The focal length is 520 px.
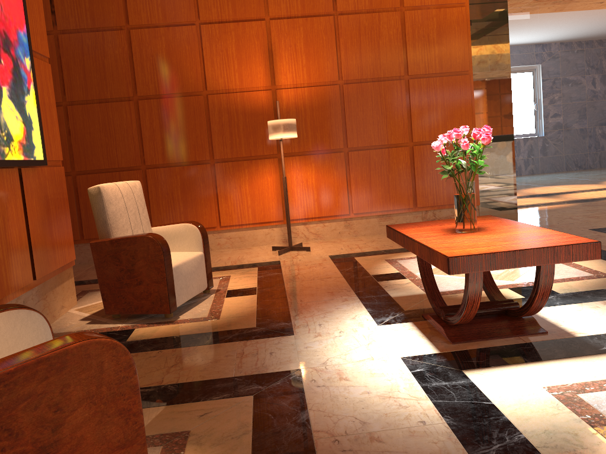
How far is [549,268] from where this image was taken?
2547 mm

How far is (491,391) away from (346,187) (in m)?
4.29

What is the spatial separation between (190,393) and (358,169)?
14.1ft

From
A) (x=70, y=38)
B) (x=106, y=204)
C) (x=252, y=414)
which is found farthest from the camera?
(x=70, y=38)

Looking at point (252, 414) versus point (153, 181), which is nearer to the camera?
point (252, 414)

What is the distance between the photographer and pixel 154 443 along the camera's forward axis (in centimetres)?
200

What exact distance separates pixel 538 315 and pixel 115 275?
275 centimetres

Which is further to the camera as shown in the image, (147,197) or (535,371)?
(147,197)

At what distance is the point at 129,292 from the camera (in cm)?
365

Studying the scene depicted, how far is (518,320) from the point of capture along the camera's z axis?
2.88 m

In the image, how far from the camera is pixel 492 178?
21.4ft

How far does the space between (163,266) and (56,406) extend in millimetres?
2230

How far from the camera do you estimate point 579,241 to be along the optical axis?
2.44 m

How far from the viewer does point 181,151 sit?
615 cm

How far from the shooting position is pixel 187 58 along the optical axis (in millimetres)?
6067

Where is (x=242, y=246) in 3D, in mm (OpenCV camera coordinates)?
(-736, 495, 6360)

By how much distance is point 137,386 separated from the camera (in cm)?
152

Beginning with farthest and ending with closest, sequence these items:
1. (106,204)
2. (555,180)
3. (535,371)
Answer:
(555,180), (106,204), (535,371)

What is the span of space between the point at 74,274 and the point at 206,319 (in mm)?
2703

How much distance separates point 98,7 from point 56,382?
5.58m

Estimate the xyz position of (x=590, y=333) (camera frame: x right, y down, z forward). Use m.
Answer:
(1.48, 0.66, 2.71)

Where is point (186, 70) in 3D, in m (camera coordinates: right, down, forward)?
(-1.35, -1.58, 6.08)

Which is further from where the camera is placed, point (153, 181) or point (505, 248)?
point (153, 181)
